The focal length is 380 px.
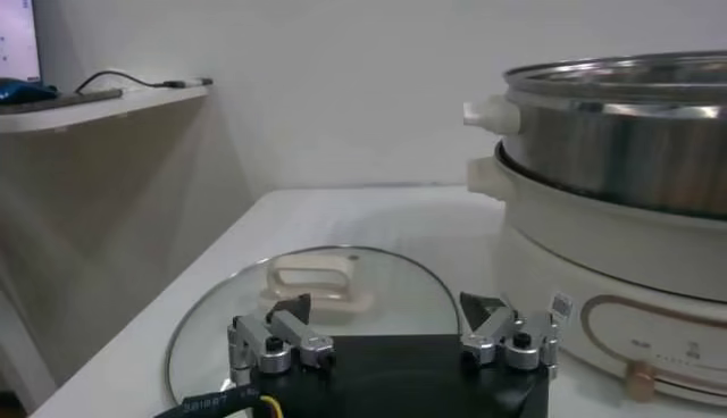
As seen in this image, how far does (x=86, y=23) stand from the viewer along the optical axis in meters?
0.682

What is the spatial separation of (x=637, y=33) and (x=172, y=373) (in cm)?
74.6

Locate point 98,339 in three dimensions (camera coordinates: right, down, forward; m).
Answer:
(-0.718, 0.334, 1.003)

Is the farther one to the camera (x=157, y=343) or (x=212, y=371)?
(x=157, y=343)

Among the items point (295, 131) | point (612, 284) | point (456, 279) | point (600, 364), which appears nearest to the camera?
point (612, 284)

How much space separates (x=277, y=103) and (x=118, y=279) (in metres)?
0.612

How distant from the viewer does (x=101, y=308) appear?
954 mm

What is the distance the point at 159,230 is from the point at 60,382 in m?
0.690

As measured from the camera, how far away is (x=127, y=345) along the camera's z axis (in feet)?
1.195

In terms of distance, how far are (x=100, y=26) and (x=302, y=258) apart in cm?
65.3

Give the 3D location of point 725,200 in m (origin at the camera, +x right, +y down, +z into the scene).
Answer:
(0.198, -0.008, 0.203)

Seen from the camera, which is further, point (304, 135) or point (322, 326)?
point (304, 135)

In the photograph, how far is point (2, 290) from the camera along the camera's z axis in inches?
37.80

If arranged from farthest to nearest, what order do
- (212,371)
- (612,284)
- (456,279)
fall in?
(456,279) > (212,371) > (612,284)

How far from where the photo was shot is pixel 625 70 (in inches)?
15.77

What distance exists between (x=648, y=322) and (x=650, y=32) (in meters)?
0.518

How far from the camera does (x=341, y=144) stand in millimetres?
697

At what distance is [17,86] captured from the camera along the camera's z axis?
0.483m

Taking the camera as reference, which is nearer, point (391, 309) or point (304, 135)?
point (391, 309)

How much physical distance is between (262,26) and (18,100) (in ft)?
1.179

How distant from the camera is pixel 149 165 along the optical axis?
0.771m

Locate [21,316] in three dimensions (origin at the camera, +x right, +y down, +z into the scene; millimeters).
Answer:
(-914, 269, 991)

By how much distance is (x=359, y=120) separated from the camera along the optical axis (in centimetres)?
67.5
